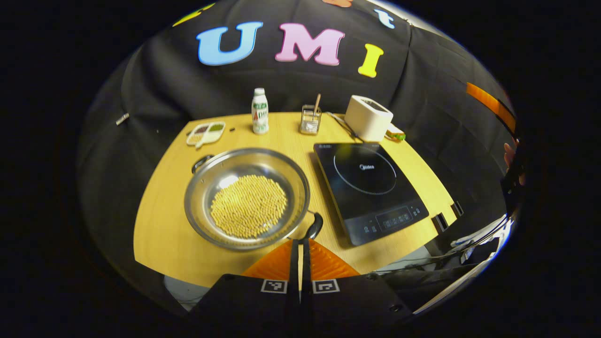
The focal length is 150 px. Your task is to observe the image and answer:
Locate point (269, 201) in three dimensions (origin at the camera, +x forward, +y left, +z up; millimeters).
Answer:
(334, 71, -77)

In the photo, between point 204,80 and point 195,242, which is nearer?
point 195,242

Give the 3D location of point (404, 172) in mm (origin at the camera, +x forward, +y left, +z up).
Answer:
(458, -386, -5)

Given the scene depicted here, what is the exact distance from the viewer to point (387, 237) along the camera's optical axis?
0.292 metres

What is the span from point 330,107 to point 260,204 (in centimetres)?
76.9

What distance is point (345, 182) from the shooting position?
0.356 m

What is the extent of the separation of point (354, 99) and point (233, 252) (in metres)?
0.760

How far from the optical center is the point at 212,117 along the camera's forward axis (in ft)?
2.229

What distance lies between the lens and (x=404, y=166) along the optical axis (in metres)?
0.482

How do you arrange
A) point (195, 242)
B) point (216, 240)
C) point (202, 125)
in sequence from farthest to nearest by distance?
point (202, 125)
point (195, 242)
point (216, 240)

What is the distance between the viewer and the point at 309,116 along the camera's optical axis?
0.539 meters

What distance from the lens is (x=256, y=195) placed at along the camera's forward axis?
339 mm

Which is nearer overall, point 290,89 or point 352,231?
point 352,231

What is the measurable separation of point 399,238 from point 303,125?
1.797 ft

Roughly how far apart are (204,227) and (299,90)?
0.790 metres

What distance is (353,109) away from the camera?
1.986ft

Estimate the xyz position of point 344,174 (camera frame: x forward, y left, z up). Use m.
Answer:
(0.374, -0.114, -0.009)

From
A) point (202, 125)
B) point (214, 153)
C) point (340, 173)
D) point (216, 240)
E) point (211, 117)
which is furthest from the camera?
point (211, 117)

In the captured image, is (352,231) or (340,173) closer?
(352,231)

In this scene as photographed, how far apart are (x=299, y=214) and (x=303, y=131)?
16.42 inches

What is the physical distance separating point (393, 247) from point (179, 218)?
54.5 cm

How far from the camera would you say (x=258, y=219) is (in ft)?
0.984

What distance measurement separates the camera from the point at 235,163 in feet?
1.150
